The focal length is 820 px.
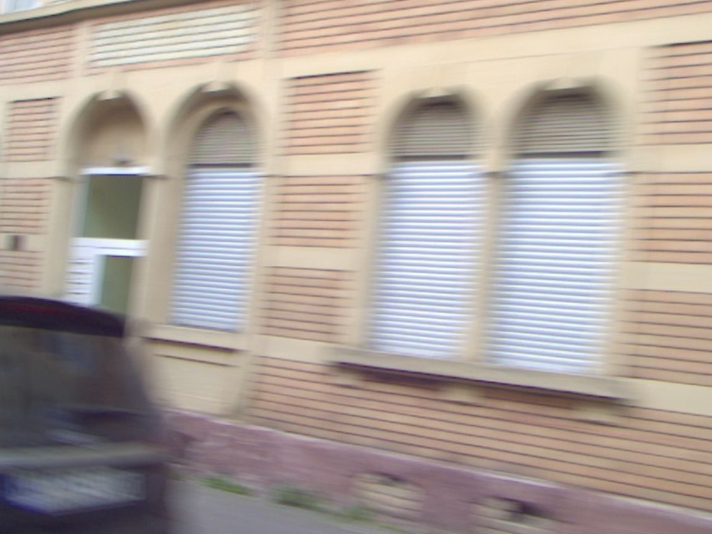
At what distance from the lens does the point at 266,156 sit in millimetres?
7985

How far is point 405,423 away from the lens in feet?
22.0

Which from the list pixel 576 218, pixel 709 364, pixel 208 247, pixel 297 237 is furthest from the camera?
pixel 208 247

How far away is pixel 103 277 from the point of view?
9.30 m

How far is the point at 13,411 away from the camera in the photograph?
117 inches

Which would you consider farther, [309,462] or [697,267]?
[309,462]

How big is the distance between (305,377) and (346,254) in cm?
111

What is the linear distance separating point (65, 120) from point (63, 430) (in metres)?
7.16

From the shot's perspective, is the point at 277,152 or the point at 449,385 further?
the point at 277,152

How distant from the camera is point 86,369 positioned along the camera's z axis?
349 centimetres

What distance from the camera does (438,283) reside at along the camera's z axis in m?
6.90

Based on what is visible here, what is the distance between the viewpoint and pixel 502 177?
21.7ft

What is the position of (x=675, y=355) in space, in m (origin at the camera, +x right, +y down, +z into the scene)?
(2.23, 0.59, 5.69)

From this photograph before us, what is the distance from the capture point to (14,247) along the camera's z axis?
31.4 feet

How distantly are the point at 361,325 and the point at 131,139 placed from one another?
3.73 m

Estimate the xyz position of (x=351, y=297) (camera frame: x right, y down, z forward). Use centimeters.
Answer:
(-5, 26, 715)

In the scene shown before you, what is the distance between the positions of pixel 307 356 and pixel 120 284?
12.3 feet

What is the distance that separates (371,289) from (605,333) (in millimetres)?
2052

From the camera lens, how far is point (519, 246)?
660 centimetres

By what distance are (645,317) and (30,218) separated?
22.8 ft

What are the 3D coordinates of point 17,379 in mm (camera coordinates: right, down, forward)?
(-1251, 405, 3013)

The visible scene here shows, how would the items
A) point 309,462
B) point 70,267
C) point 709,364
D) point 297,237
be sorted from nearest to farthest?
1. point 709,364
2. point 309,462
3. point 297,237
4. point 70,267

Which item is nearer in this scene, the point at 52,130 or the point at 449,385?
the point at 449,385
